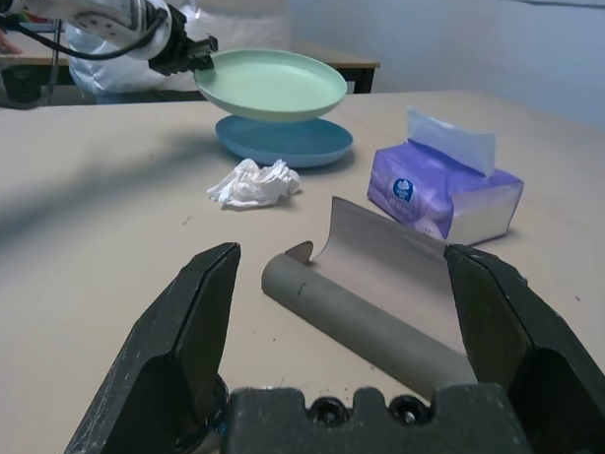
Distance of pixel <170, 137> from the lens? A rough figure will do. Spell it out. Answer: fifty-three centimetres
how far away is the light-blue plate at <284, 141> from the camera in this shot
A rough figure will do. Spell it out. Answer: fifty-four centimetres
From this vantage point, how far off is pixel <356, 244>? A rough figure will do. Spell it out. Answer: thirty-one centimetres
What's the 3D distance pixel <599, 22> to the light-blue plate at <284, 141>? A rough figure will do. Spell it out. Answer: one hundred thirty-seven centimetres
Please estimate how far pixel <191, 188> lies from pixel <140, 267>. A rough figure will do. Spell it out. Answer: fourteen centimetres
